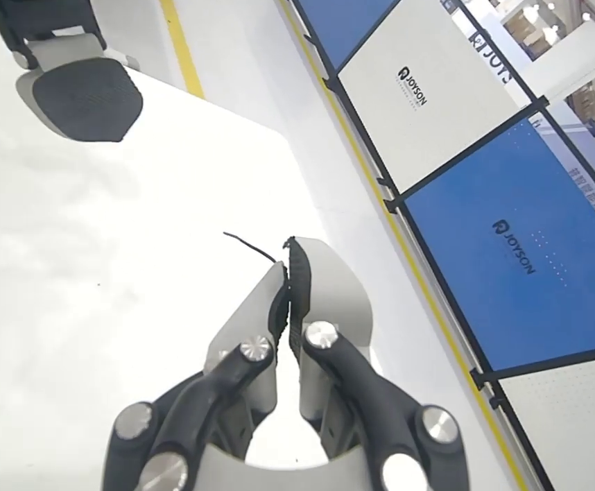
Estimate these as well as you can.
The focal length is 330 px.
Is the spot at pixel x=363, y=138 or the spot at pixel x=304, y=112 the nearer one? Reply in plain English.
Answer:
From the camera's viewpoint, the closer of the spot at pixel x=363, y=138 and the spot at pixel x=304, y=112 is the spot at pixel x=304, y=112.
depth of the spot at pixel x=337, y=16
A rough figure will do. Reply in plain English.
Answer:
The range from the camera to the spot at pixel x=337, y=16 is 3.0 m.
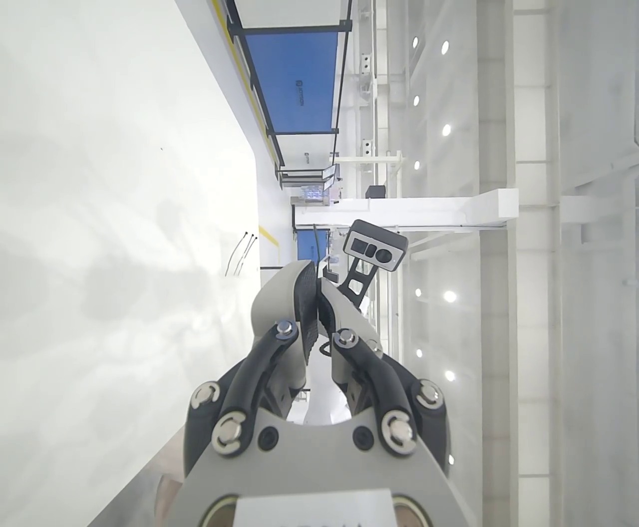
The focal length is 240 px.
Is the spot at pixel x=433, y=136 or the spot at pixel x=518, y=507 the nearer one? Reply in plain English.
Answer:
From the camera's viewpoint, the closer of the spot at pixel x=433, y=136 and the spot at pixel x=518, y=507 is the spot at pixel x=518, y=507.
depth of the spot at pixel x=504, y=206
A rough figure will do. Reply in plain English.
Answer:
The range from the camera to the spot at pixel x=504, y=206 is 3.2 m.
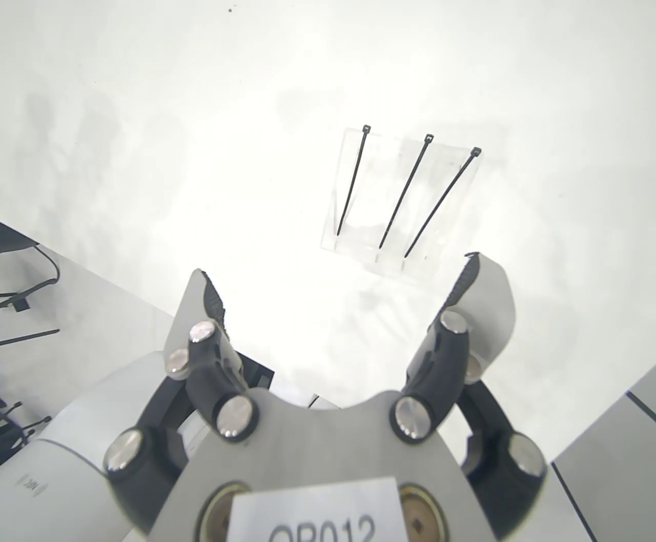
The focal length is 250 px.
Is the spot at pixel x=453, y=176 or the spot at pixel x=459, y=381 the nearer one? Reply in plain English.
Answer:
From the camera's viewpoint, the closer of the spot at pixel x=453, y=176 and the spot at pixel x=459, y=381 is the spot at pixel x=459, y=381.
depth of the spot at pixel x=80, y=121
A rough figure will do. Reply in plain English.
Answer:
The range from the camera to the spot at pixel x=80, y=121 is 0.3 m.
